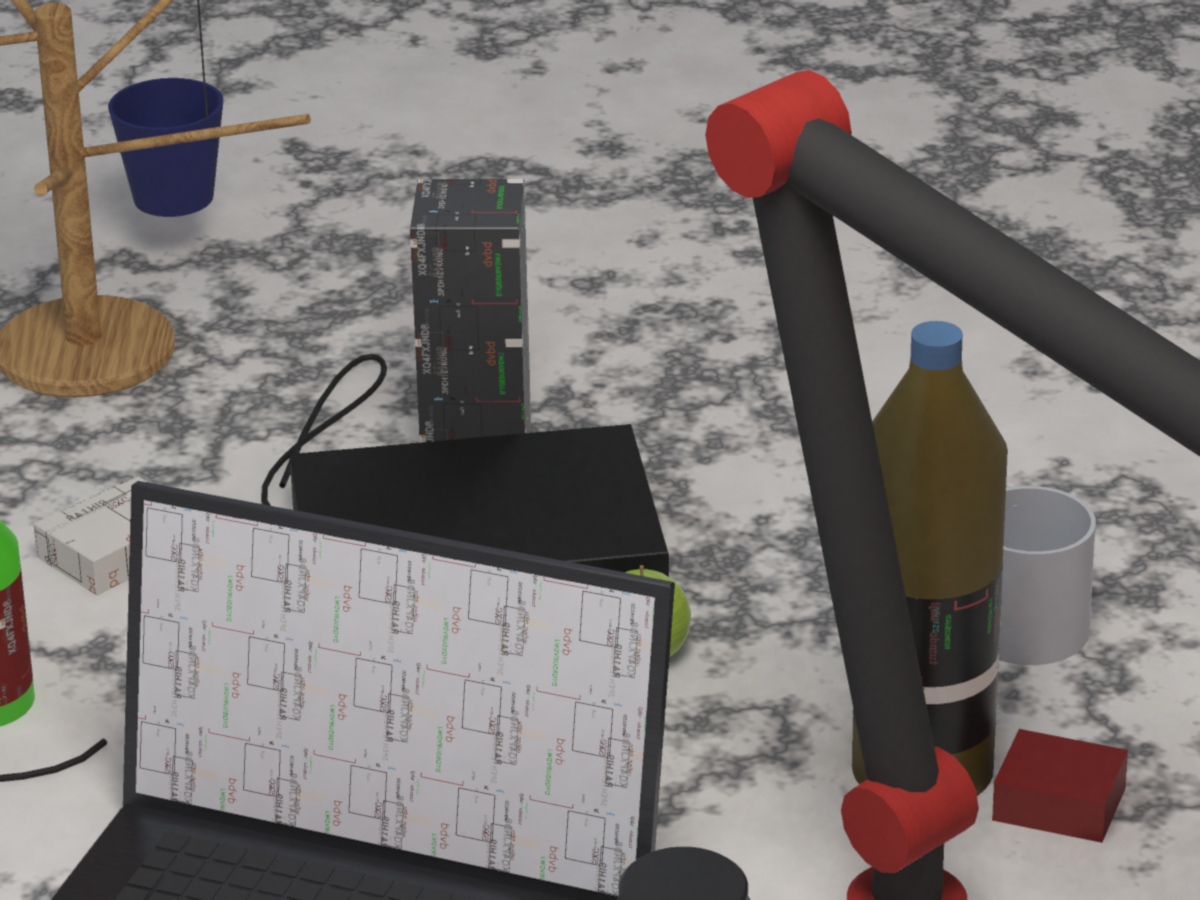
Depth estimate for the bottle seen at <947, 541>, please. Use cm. 236 cm
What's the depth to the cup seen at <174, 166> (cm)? 299 cm
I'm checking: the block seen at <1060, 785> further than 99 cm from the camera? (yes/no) yes
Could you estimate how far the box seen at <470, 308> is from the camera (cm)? 272 cm
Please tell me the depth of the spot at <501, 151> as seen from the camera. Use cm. 321 cm
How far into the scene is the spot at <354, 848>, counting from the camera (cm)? 242 cm
